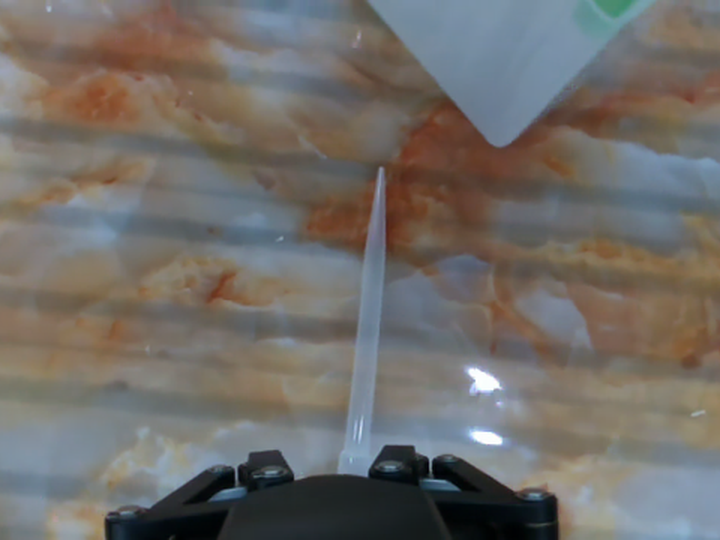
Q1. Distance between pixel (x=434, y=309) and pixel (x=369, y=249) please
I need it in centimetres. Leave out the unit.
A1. 4.2

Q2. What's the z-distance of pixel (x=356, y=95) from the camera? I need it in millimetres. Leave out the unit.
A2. 338

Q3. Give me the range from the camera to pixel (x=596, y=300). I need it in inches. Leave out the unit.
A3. 13.0

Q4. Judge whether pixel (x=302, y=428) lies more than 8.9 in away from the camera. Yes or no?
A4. Yes

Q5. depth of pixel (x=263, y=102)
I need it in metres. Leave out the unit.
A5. 0.332

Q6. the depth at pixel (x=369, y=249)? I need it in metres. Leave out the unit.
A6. 0.323

